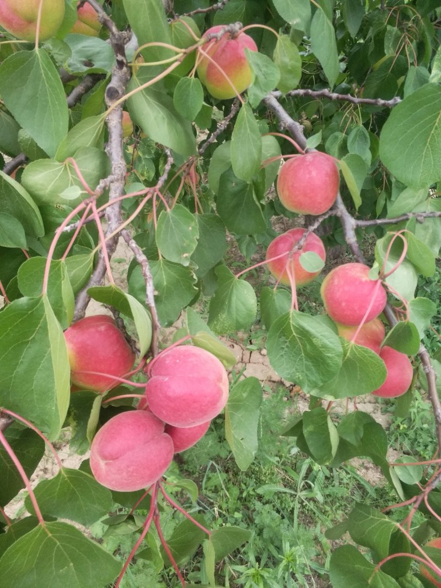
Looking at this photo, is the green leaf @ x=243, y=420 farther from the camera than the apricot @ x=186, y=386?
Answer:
Yes.
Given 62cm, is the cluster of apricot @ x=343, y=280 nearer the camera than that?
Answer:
Yes.
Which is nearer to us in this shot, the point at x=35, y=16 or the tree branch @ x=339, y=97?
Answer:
The point at x=35, y=16.
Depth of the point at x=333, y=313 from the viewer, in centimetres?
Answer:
40.8cm.
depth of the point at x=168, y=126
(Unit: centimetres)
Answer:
38.1cm.
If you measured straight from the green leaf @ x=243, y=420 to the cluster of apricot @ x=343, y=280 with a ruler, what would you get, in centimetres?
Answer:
13.2cm.
